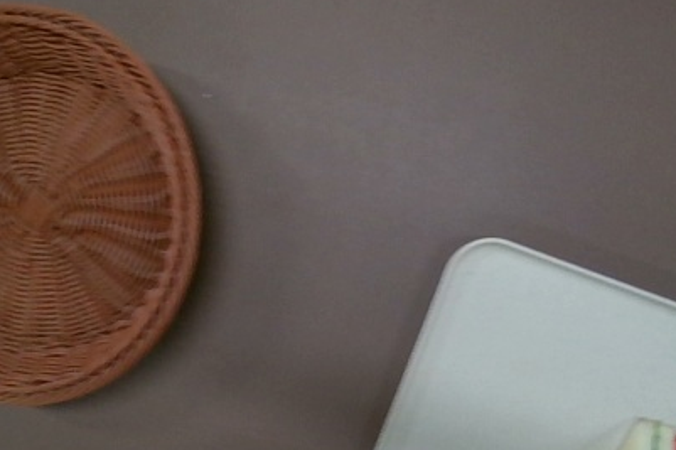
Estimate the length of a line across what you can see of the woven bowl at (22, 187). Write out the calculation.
True span ≈ 28.9 cm
Edge pixels: (21, 7), (21, 403)
Span in pixels = 403 − 7 = 396 px
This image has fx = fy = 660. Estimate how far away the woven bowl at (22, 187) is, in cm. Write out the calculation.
Depth = focal length × true span ÷ span in pixels = 660 × 28.9 ÷ 396 = 48.2 cm
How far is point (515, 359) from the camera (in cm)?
49.1
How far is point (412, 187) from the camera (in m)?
0.493
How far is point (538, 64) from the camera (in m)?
0.472
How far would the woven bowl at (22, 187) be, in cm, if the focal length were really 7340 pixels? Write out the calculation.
Depth = focal length × true span ÷ span in pixels = 7340 × 28.9 ÷ 396 = 535.7 cm
